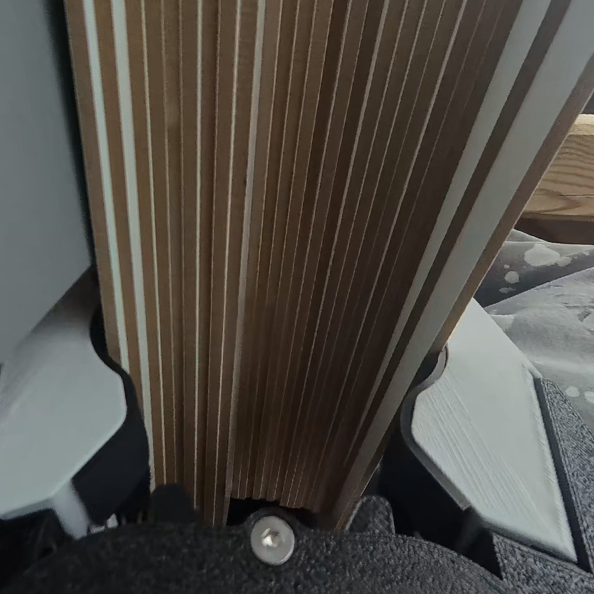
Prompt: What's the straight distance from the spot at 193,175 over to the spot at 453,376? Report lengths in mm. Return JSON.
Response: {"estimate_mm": 67}

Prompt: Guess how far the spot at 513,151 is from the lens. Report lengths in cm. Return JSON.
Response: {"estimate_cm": 7}

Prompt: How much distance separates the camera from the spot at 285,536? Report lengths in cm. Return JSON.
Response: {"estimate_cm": 5}

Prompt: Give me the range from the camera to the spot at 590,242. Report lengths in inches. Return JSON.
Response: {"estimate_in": 34}

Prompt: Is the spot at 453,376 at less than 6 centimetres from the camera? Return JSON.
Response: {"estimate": false}

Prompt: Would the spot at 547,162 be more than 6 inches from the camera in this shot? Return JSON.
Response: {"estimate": false}

